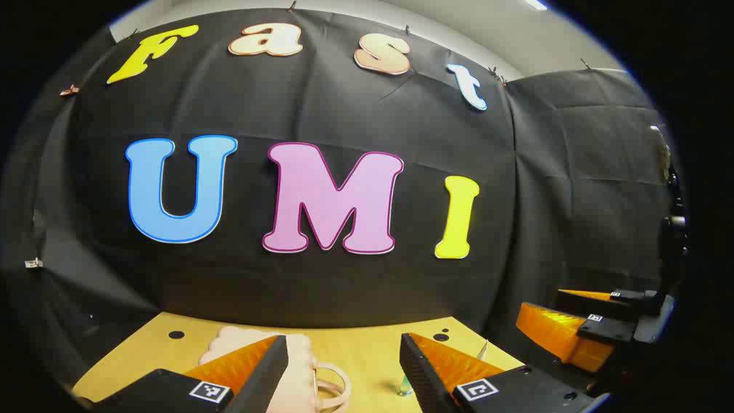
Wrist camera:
whats closer to the camera point (x=373, y=400) or point (x=279, y=316)
(A) point (x=279, y=316)
(B) point (x=373, y=400)
Answer: (B) point (x=373, y=400)
whats closer to the camera point (x=205, y=176) or point (x=436, y=337)
(A) point (x=436, y=337)
(B) point (x=205, y=176)
Answer: (B) point (x=205, y=176)
whats closer to the camera point (x=241, y=181) or point (x=480, y=112)
(A) point (x=241, y=181)
(B) point (x=480, y=112)
Answer: (A) point (x=241, y=181)
Camera distance of point (x=238, y=137)?
(A) 50.5 cm
(B) 31.0 cm
(C) 19.0 cm
Answer: (A) 50.5 cm
Measure how far point (x=480, y=112) and point (x=436, y=337) are from each other.
(A) 157.8 cm
(B) 92.7 cm
(C) 54.5 cm
Answer: (B) 92.7 cm
How far is point (x=373, y=400) to point (x=205, y=176)?
(A) 126.5 cm
(B) 23.0 cm
(C) 40.6 cm
(D) 71.6 cm
Answer: (D) 71.6 cm
